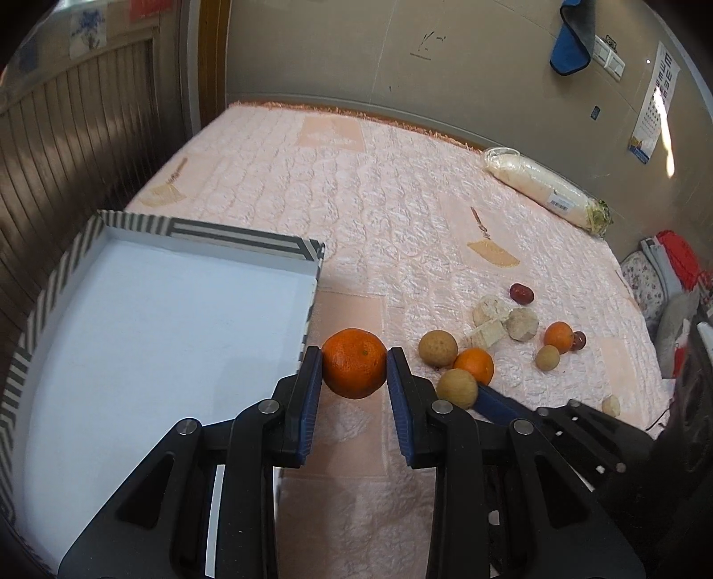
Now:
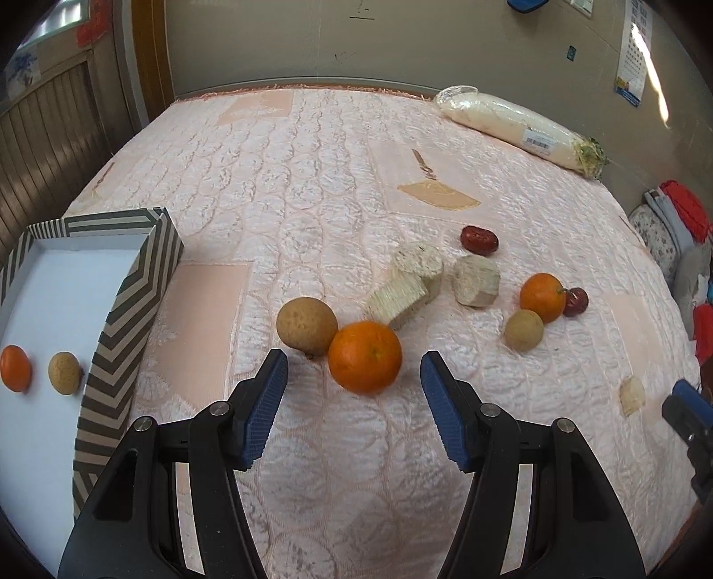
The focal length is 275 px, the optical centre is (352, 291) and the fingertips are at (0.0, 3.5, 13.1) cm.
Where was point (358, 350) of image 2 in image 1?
[479, 365]
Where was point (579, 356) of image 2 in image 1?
[577, 378]
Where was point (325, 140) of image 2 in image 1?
[407, 188]
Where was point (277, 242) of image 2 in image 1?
[398, 282]
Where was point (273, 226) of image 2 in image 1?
[391, 268]
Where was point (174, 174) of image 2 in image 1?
[274, 193]
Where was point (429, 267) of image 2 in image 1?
[502, 315]
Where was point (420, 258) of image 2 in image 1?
[496, 308]
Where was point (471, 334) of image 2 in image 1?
[517, 359]
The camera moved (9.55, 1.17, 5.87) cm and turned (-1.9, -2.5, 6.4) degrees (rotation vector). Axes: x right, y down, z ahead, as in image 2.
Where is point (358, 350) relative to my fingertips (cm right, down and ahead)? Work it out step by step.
Same point in image 1: (479, 365)
Lens distortion: too large to triangulate
Depth ≈ 10.6 cm
Right of the camera = (x − centre x) × depth ÷ focal length = (358 − 352) × 10.6 ÷ 275 = 0.2 cm
Down from the camera = (y − centre y) × depth ÷ focal length = (350 − 291) × 10.6 ÷ 275 = 2.3 cm
From the fingertips = (right, down, depth) − fingertips = (0.2, 2.3, 10.6) − (0.0, 3.5, 13.1) = (0.2, -1.2, -2.5) cm
Would the fingertips close on that exact spot? maybe
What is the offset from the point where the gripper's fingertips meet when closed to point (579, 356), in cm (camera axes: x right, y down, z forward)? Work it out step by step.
Same point in image 1: (577, 378)
Lens distortion: too large to triangulate
Depth ≈ 14.0 cm
Right of the camera ≈ 16.0 cm
Down from the camera ≈ 4.6 cm
From the fingertips = (right, down, depth) − fingertips = (16.0, 4.6, 14.0) − (0.0, 3.5, 13.1) = (16.0, 1.1, 0.9) cm
Would the fingertips close on that exact spot? no
